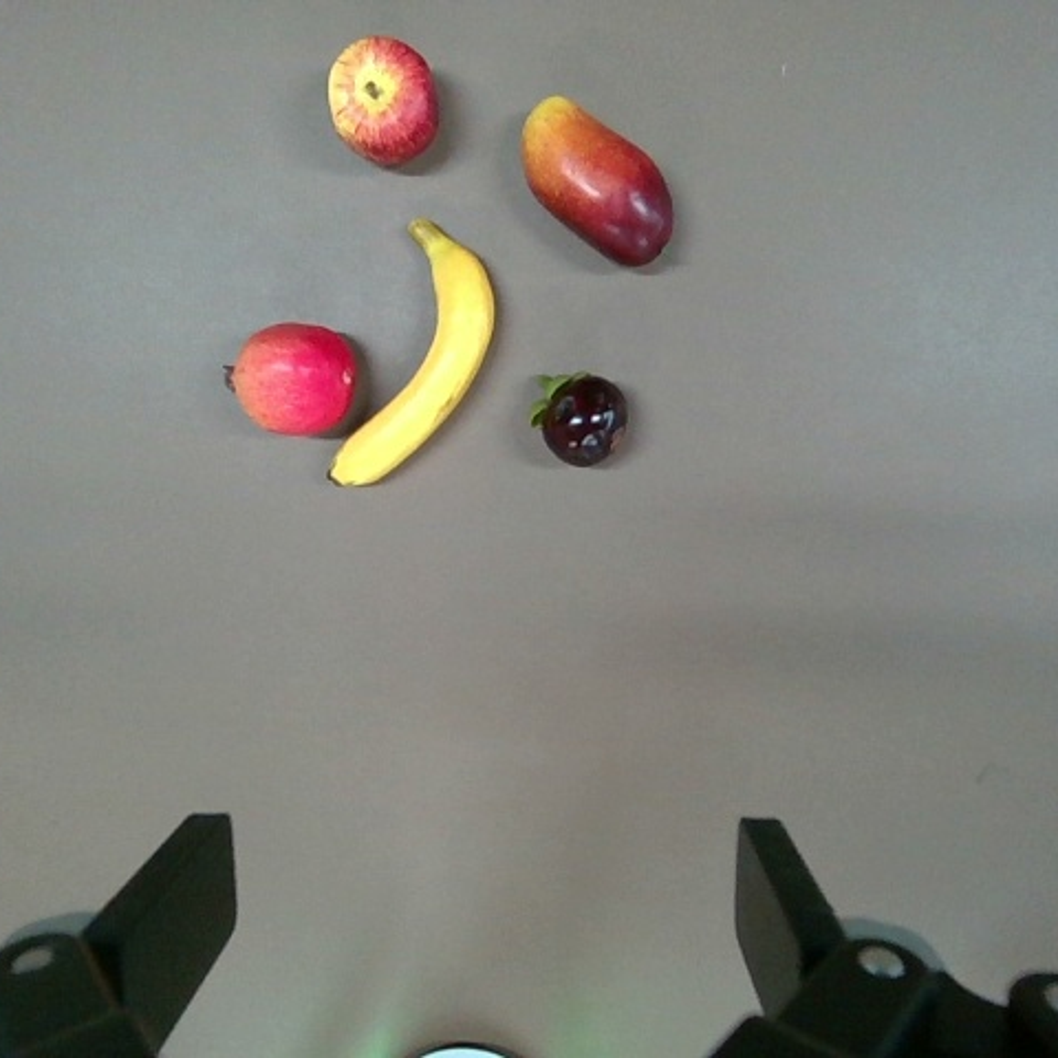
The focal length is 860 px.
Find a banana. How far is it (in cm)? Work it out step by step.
Location: (433, 364)
Edge pixels: (387, 475), (463, 247)
Apparent size = √((463 − 387)² + (475 − 247)²) = 240 px
True size ≈ 16.4 cm
Depth = focal length × true size ÷ apparent size = 860 × 16.4 ÷ 240 = 58.8 cm
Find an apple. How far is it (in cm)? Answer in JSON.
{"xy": [380, 100], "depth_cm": 52.4}
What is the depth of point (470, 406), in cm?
61.4
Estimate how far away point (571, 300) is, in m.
0.60
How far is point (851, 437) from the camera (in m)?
0.60
